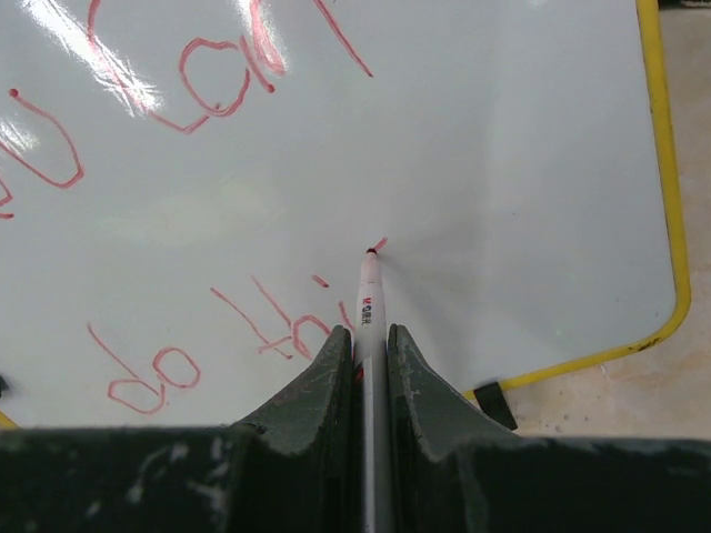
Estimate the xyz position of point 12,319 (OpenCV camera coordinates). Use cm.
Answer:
(-15.7, 2.4, 23.0)

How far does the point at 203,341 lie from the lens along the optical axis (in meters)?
0.23

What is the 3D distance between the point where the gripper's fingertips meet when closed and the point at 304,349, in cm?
9.0

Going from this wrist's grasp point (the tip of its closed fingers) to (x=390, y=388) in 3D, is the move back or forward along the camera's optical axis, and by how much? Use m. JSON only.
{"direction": "back", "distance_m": 0.042}

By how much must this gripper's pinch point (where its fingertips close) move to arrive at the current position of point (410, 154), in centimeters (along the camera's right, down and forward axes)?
(1.4, -6.3, 3.1)

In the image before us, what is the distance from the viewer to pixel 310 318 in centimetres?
22.2

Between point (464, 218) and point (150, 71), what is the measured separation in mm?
126

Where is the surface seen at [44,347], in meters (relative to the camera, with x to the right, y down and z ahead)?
(-0.148, 0.039, 0.238)

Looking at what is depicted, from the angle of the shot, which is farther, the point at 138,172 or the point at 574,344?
the point at 574,344

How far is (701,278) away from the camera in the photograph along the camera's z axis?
24.4 cm

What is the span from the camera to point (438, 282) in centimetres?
20.8

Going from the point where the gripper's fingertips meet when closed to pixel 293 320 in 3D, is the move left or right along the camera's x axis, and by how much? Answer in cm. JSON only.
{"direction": "left", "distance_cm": 3.4}

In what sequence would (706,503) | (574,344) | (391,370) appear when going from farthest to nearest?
(574,344), (391,370), (706,503)

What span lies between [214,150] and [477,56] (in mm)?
100

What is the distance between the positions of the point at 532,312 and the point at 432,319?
0.05 meters

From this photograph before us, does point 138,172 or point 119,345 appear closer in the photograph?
point 138,172

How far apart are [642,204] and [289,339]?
0.537 ft

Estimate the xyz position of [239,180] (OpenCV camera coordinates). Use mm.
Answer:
(-44, -33, 189)

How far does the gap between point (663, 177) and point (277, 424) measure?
0.18 m

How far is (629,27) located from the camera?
0.501 feet

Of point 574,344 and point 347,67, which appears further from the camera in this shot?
point 574,344

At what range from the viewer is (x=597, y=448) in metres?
0.03

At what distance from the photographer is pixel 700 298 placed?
0.24m

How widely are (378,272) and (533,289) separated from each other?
0.237 ft

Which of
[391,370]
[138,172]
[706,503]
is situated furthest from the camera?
[138,172]

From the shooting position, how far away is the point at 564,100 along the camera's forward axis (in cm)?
16.6

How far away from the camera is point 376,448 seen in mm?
96
